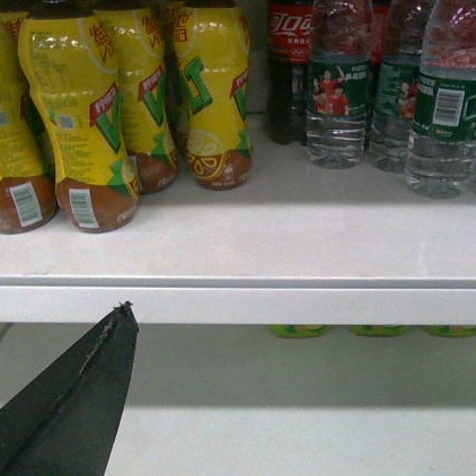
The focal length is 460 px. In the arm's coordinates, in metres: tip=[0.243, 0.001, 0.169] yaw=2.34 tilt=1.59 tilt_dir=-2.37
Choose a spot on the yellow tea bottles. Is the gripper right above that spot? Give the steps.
Yellow tea bottles: at (78, 111)
Spot straight below the gripper: below the picture
Offset right in the picture ≈ -0.151 m
Offset up in the picture ≈ 0.249 m
Picture right, in the arm's axes = (cos(yaw), sin(yaw)) = (cos(2.34), sin(2.34)) = (-0.696, 0.718)
Picture up, in the arm's axes = (-sin(yaw), cos(yaw)) = (-0.718, -0.696)
Move = offset right · picture right + offset up · picture up = -0.151 · (-0.696, 0.718) + 0.249 · (-0.718, -0.696) = (-0.074, -0.282) m
Target = tip + move = (0.243, 0.001) + (-0.074, -0.282) = (0.169, -0.281) m
Length of the move = √((-0.074)² + (-0.282)²) = 0.292 m
Lined up (within 0.02 m)? 0.292 ≥ 0.02, so no
